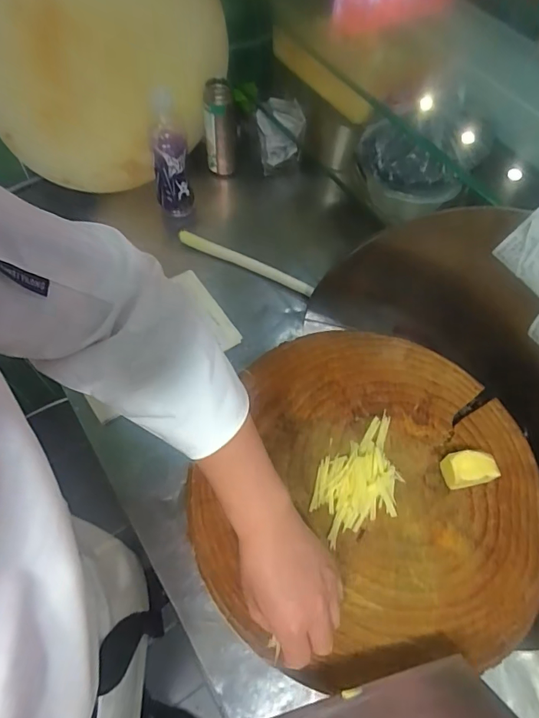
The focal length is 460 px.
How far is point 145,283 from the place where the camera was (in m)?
0.334

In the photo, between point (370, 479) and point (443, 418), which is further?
point (443, 418)

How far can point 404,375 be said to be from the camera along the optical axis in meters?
0.601

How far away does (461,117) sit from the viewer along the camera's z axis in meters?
0.726

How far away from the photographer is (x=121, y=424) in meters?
0.669

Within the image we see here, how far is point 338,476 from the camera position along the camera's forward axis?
1.721 ft

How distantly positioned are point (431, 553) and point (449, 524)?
0.040m

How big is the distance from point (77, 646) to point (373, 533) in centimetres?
31.4

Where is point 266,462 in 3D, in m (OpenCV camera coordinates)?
(-0.003, 0.092, 0.408)

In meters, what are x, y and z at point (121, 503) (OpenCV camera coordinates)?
(-0.202, 0.198, 0.628)

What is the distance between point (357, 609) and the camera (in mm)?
469

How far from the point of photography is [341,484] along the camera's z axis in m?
0.518

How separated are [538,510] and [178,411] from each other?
43.2cm

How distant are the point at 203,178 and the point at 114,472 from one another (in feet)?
2.018

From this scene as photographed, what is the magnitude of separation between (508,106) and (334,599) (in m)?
0.721

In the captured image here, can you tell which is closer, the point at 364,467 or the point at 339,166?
the point at 364,467

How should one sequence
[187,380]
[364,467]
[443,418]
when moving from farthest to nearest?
1. [443,418]
2. [364,467]
3. [187,380]

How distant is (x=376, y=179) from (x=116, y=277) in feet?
1.875

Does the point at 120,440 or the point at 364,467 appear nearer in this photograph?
the point at 364,467

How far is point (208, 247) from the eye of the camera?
81.7cm

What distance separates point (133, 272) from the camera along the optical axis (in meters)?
0.330

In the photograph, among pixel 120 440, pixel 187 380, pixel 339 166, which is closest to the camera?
pixel 187 380

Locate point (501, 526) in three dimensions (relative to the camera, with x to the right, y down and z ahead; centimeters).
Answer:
(26.2, 18.9, 51.7)
